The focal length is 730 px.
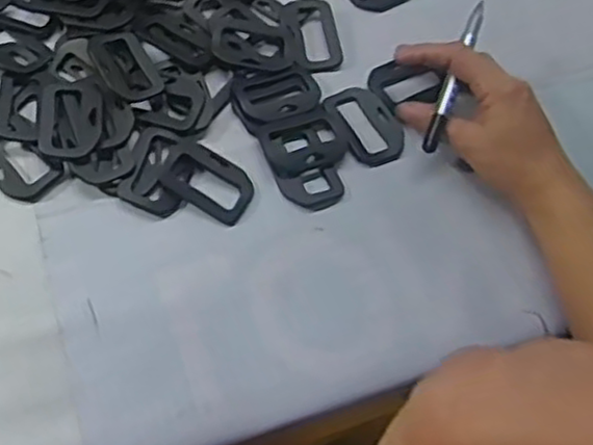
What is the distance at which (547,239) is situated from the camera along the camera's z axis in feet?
1.61

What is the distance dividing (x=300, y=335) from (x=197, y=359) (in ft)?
0.21

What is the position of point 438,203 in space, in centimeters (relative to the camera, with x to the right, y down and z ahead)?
(9.2, -1.5, 51.9)

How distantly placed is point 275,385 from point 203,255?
0.292ft

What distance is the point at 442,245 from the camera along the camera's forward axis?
0.51 meters

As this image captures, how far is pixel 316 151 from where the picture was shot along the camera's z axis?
508 millimetres

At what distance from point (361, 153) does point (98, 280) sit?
203 millimetres

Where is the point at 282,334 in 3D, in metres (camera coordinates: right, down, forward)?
(-0.011, 0.066, 0.455)

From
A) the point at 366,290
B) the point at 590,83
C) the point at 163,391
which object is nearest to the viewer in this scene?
the point at 163,391

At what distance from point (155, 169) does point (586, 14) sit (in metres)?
0.40

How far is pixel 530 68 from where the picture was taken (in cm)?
61.9

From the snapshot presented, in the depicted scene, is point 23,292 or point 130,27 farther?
point 130,27

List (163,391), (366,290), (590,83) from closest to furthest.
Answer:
1. (163,391)
2. (366,290)
3. (590,83)

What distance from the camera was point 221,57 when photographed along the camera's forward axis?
1.714ft

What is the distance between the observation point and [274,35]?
1.800 ft

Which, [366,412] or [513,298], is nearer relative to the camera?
[366,412]

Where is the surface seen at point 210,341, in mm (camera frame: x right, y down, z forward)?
(-52, 69, 440)

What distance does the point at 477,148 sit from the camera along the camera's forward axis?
1.677 feet

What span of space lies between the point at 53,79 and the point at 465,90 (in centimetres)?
29.1

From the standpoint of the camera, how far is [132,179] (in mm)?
470

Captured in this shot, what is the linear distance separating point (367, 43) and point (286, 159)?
0.449 ft

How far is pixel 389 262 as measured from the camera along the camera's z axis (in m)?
0.49
